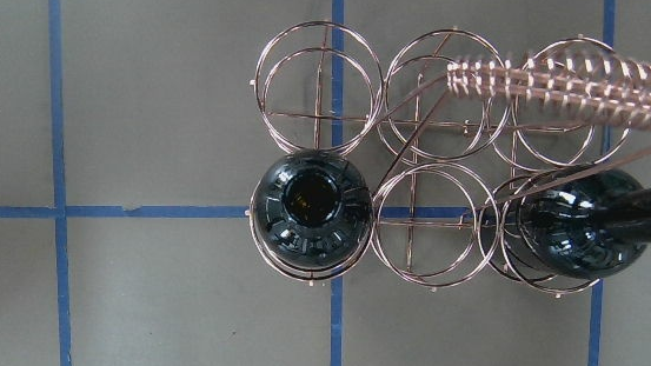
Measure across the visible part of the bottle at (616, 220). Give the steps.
True size: about 5.7 cm
Opposite edges: (600, 173), (631, 264)
Apparent size = sqrt((631 - 600)^2 + (264 - 173)^2) = 96 px
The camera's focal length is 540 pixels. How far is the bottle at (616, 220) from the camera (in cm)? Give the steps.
Depth = focal length * true size / apparent size = 540 * 5.7 / 96 = 32.1 cm
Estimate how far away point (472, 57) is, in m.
0.47
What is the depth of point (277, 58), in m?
0.47
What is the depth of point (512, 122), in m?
0.48
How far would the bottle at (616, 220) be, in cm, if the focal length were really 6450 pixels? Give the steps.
Depth = focal length * true size / apparent size = 6450 * 5.7 / 96 = 383.0 cm
